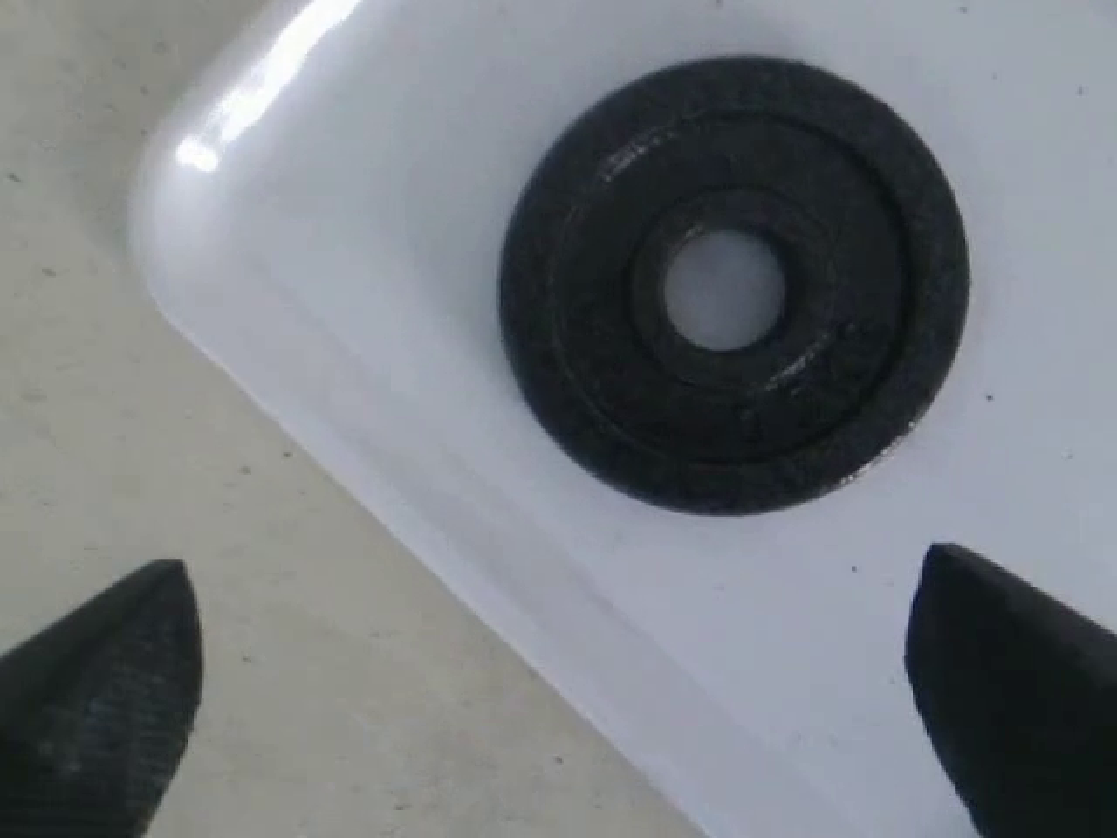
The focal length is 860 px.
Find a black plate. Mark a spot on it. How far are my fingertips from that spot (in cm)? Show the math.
Where the fingertips would meet: at (566, 625), depth ≈ 12.0 cm
Black plate: at (733, 421), depth ≈ 17.2 cm
Forward = object depth − fingertip depth = 17.2 − 12.0 = 5.2 cm
Right of the fingertips ≈ 3.4 cm
Down from the fingertips ≈ -2.6 cm
Total distance = √(forward² + right² + down²) = √(5.2² + 3.4² + (-2.6)²) = 6.7 cm
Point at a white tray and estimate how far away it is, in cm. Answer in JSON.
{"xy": [438, 439], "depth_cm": 18.8}
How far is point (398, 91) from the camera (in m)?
0.18
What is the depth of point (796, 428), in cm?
17.1
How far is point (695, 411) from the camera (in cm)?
17.3
